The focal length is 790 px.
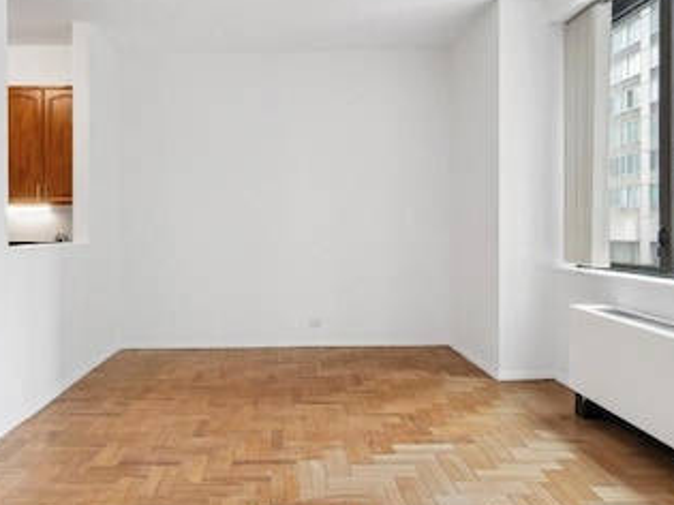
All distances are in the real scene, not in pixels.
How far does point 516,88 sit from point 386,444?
10.2ft

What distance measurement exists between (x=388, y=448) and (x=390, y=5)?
3586 millimetres

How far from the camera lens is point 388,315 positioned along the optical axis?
8.04m

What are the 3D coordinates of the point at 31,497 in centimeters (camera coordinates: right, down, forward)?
(-136, 108, 342)

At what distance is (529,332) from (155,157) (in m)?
3.97

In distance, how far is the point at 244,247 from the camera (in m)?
7.95

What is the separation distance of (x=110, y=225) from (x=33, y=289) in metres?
2.33

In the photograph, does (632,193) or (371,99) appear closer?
(632,193)

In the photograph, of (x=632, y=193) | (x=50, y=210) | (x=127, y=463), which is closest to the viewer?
(x=127, y=463)

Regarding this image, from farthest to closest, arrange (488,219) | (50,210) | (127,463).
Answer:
(50,210)
(488,219)
(127,463)

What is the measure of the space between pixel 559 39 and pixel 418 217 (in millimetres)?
2398

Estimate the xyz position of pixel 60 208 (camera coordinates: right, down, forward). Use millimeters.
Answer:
(-2771, -440, 7709)

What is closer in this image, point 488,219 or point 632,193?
point 632,193

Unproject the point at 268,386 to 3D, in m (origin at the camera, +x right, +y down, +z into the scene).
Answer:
(-0.53, 1.01, 5.97)

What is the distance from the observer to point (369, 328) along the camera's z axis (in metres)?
8.03

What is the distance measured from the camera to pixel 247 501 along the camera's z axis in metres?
3.43

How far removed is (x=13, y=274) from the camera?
470cm

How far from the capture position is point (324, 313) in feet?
26.3

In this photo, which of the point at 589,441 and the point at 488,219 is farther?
the point at 488,219

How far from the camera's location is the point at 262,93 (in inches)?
311

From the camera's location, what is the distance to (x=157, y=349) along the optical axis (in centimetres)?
772

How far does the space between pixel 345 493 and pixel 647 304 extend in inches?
87.9

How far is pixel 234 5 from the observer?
20.1 feet
